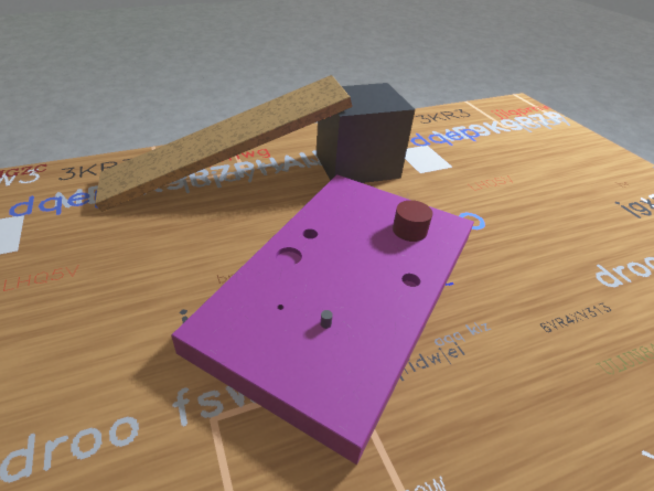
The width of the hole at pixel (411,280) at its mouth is 0.012 m.
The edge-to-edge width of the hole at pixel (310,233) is 0.011 m.
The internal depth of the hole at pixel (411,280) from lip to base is 0.007 m.
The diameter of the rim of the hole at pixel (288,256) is 0.018 m.
